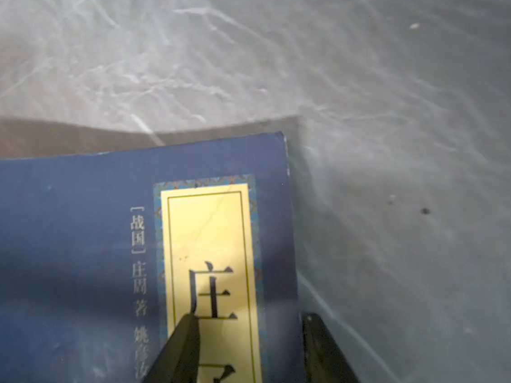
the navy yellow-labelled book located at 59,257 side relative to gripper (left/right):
left
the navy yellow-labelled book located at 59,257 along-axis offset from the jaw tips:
2.2 cm
